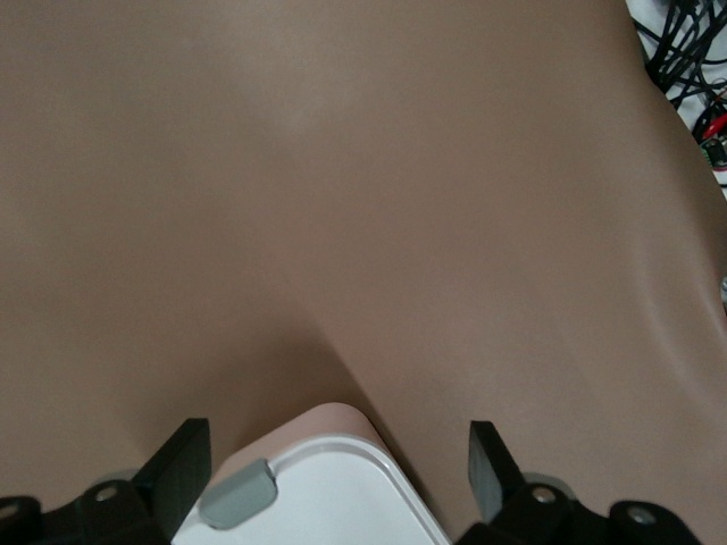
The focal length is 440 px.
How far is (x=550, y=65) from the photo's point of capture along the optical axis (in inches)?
18.15

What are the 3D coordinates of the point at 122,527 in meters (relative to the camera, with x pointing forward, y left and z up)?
(0.090, 0.050, -0.051)

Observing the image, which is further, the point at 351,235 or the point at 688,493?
the point at 688,493

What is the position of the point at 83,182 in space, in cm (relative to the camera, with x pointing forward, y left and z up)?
(46.3, 30.1, 10.1)

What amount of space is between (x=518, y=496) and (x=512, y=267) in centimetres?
40.9

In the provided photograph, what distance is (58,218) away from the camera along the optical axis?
467 millimetres

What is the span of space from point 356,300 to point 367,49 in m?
0.26

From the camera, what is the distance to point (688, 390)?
51.3cm

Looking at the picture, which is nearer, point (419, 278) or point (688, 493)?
point (419, 278)

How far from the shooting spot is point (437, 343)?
498 mm

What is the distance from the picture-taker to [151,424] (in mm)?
500

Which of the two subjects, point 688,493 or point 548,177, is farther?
point 688,493

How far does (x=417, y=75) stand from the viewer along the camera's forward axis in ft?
1.50

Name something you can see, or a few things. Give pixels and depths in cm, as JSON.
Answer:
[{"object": "grey clip", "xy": [239, 494], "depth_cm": 34.5}]

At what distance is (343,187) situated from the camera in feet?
1.55

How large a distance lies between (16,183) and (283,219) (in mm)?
283

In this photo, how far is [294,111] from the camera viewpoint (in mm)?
460

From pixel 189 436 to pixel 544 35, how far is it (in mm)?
503
